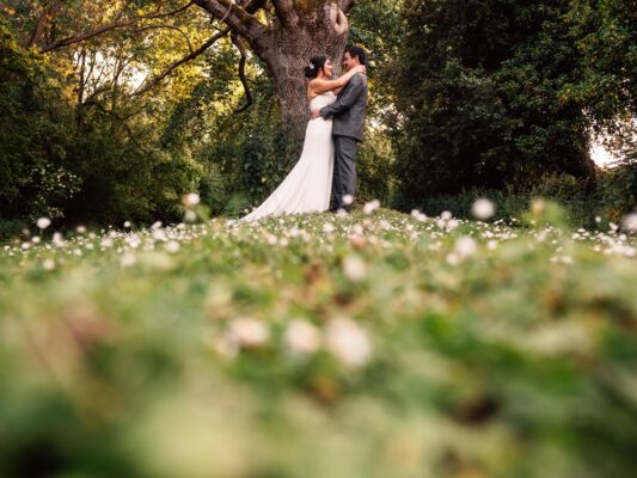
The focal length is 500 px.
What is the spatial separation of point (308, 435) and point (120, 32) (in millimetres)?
22105

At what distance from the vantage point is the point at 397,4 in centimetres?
2529

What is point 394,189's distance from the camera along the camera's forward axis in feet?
87.3

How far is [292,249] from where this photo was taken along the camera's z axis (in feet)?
11.4

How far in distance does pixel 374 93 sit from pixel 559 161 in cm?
1030

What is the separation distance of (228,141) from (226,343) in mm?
21959

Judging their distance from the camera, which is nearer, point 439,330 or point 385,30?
point 439,330

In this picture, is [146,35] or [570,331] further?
[146,35]

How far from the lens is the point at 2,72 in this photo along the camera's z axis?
14.5 meters

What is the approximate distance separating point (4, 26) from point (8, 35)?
21 cm

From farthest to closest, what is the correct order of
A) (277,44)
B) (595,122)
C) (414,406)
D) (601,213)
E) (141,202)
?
(141,202), (595,122), (277,44), (601,213), (414,406)

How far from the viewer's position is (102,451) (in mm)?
792

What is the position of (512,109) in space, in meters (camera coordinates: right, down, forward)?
(6.98, -4.68, 18.03)

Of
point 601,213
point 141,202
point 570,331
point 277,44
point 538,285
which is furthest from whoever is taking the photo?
point 141,202

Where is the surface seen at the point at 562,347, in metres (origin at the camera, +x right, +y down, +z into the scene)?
(0.62, 0.28, 1.27)

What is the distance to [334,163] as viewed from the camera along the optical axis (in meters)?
11.0

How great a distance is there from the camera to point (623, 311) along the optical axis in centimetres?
165

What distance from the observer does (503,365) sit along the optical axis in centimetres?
121

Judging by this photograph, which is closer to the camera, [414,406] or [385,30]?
[414,406]

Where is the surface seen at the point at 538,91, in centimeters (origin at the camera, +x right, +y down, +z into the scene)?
(746, -501, 1694)

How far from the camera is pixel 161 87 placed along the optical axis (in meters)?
24.5

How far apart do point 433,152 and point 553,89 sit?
18.3ft

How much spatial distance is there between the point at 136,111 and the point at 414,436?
2390 cm
